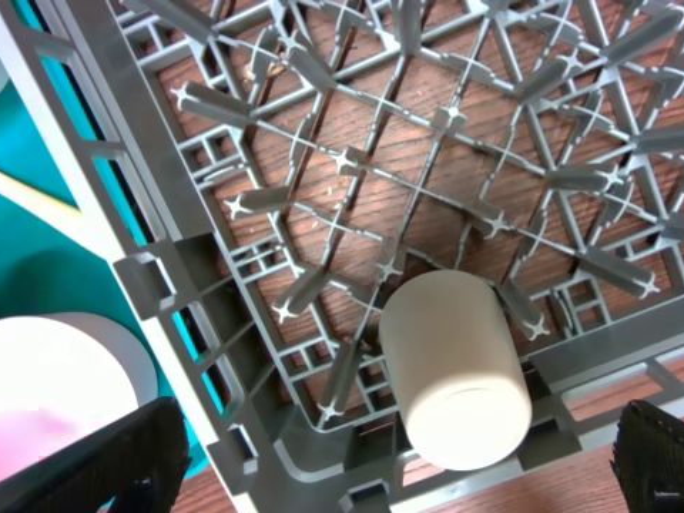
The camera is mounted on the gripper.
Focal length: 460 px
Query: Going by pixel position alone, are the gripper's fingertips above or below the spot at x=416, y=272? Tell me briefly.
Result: The gripper's fingertips appear below the spot at x=416, y=272 in the photo.
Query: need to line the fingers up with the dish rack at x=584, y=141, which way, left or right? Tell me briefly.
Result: Right, no doubt.
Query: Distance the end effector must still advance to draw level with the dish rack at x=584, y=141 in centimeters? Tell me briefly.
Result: Approximately 21.4 centimetres.
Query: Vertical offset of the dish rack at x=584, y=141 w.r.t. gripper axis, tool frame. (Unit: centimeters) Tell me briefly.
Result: Estimate: 1.7 centimetres up.
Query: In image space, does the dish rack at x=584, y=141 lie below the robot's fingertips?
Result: No.
